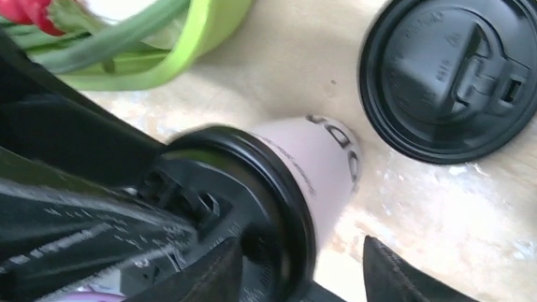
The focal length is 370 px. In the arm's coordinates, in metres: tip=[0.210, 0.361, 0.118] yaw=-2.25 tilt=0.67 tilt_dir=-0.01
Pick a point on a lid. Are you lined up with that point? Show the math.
Lid: at (456, 66)
Spot straight below the gripper: (303, 245)
Error right in the picture: about 0.039 m
Error up in the picture: about 0.068 m
Picture right, in the arm's axes = (cos(yaw), sin(yaw)) = (cos(-2.25), sin(-2.25)) = (-0.628, -0.778)
Picture up, in the arm's axes = (-sin(yaw), cos(yaw)) = (0.778, -0.628)
Move = error right * picture right + error up * picture up = 0.039 * (-0.628, -0.778) + 0.068 * (0.778, -0.628) = (0.028, -0.073) m
Target = tip + move = (0.210, 0.361) + (0.028, -0.073) = (0.238, 0.288) m
Length of the move = sqrt(0.028^2 + (-0.073)^2) = 0.078 m
Lined up (within 0.02 m)? 0.078 >= 0.02, so no
